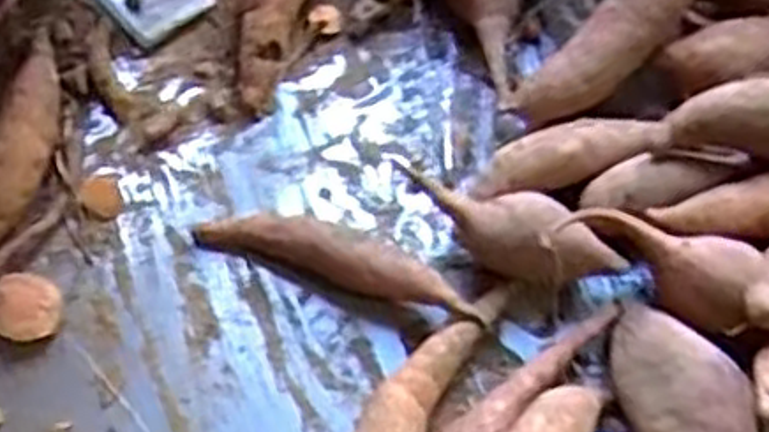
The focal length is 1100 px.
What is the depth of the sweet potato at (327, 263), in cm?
48.6
